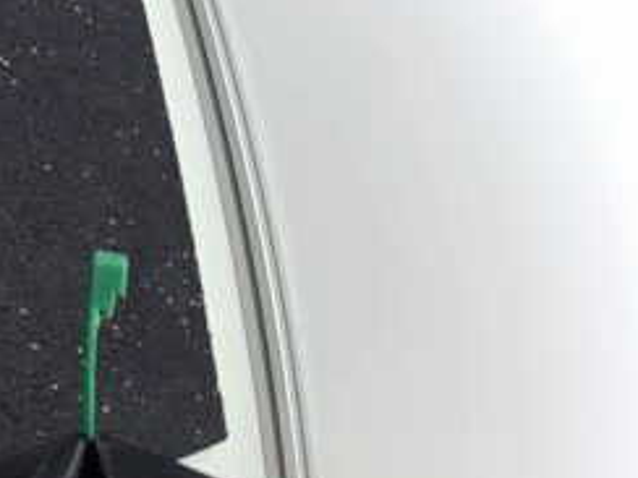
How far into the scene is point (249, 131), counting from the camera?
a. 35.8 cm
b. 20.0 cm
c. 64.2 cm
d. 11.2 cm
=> c. 64.2 cm
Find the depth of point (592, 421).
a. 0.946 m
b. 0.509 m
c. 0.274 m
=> b. 0.509 m
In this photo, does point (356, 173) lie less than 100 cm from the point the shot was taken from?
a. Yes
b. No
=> a. Yes
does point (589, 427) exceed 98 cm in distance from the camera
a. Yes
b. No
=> b. No
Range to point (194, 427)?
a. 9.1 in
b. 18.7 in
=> b. 18.7 in
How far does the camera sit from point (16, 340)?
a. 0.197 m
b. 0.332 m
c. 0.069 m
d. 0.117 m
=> b. 0.332 m
